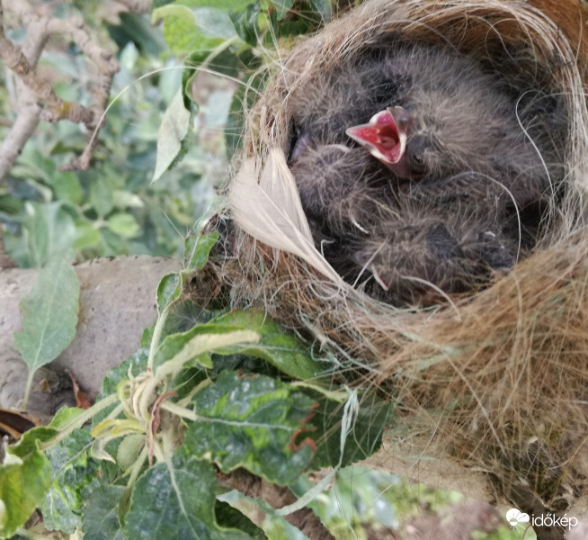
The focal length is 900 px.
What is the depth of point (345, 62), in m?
0.237
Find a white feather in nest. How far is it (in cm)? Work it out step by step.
Position in the image: (275, 210)
Edge pixels: (243, 165), (340, 285)
Span in the image = √((340 - 243)² + (285 - 165)²) = 154 px
True span ≈ 3.7 cm
Depth = focal length · true span / span in the image = 900 · 3.7 / 154 = 21.6 cm
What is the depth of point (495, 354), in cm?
18.6
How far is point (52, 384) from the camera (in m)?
0.254
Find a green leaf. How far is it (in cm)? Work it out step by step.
Position in the image: (253, 427)
Edge pixels: (194, 408), (313, 446)
Span in the image = √((313 - 194)² + (446 - 408)²) = 125 px
True span ≈ 2.5 cm
Depth = focal length · true span / span in the image = 900 · 2.5 / 125 = 18.0 cm
